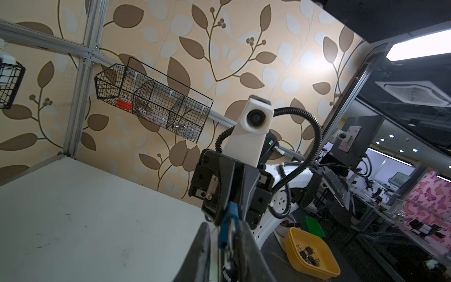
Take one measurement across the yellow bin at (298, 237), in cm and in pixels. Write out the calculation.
Actual size ≈ 25.1 cm
Opposite edges: (284, 244), (337, 264)
Size in the image = √((337 - 284)² + (264 - 244)²) = 57 px
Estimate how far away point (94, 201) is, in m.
0.55
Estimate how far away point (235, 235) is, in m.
0.10
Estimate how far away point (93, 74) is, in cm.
62.9
